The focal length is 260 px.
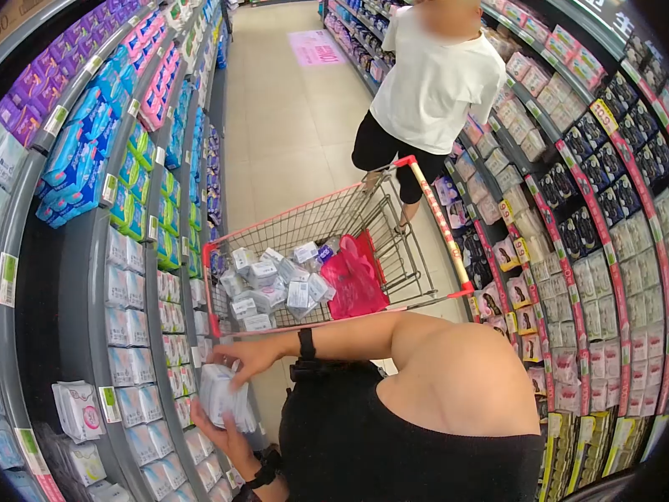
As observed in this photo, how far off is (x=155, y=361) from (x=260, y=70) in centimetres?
246.7

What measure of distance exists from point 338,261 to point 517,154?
0.976 m

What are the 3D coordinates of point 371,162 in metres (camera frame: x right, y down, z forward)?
(0.191, -0.450, 1.250)

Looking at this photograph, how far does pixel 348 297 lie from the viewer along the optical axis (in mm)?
1107

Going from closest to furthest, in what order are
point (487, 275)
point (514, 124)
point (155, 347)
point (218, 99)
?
point (155, 347) < point (514, 124) < point (487, 275) < point (218, 99)

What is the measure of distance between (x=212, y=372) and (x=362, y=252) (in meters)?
0.706

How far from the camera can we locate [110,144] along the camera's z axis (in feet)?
1.421

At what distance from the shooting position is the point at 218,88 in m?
1.652

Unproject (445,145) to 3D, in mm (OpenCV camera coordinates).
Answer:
(449, -413, 893)

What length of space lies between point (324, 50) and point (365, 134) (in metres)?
1.796

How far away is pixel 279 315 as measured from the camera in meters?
1.026

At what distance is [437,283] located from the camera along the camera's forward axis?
137.5 cm

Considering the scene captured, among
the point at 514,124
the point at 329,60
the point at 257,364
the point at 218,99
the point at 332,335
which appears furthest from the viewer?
the point at 329,60

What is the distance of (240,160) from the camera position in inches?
72.30

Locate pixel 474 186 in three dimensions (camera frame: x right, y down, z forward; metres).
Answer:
(0.779, -0.346, 1.233)

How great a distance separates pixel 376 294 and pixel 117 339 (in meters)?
0.841

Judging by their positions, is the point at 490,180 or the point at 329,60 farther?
the point at 329,60

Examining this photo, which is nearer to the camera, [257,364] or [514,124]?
[257,364]

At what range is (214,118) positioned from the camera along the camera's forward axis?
1529 millimetres

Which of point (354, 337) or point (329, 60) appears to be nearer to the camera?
point (354, 337)

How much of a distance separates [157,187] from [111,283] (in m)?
0.412

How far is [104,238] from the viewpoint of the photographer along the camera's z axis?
1.361 ft

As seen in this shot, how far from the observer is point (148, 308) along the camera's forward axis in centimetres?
56.5
